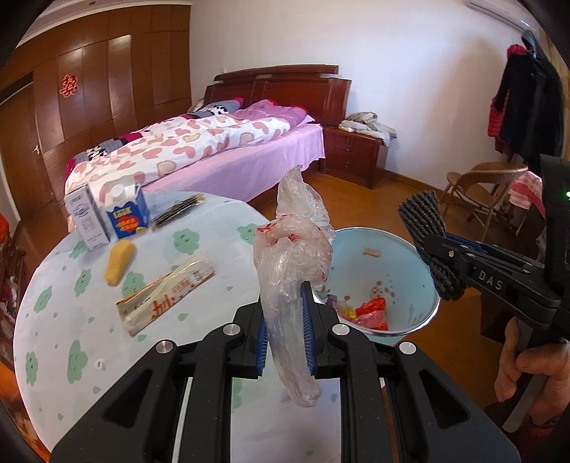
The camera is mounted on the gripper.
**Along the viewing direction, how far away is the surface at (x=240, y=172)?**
Approximately 1.23 meters

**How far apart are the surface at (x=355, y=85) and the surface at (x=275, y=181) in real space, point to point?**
Approximately 1.33 meters

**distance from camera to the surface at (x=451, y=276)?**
Approximately 0.14 meters

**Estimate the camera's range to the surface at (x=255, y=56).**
Approximately 2.07 meters

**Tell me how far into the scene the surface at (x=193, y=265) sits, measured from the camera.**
Approximately 0.28 meters

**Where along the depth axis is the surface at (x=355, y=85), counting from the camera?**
Approximately 1.71 meters

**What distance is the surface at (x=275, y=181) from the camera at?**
Approximately 1.53 meters

